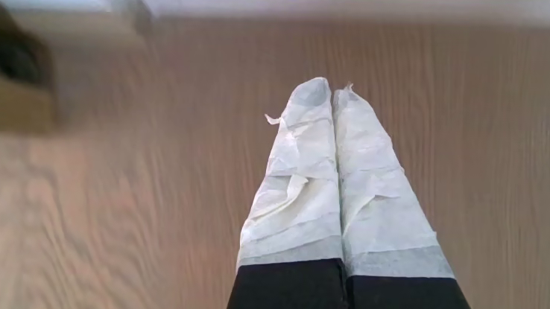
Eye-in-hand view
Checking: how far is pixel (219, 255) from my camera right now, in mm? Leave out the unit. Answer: 467
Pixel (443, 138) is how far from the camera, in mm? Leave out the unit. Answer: 474
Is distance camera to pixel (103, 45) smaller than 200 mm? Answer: No.
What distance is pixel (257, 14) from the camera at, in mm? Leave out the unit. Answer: 462
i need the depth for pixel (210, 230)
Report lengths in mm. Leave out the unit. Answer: 466
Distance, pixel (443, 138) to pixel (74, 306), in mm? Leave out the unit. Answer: 385
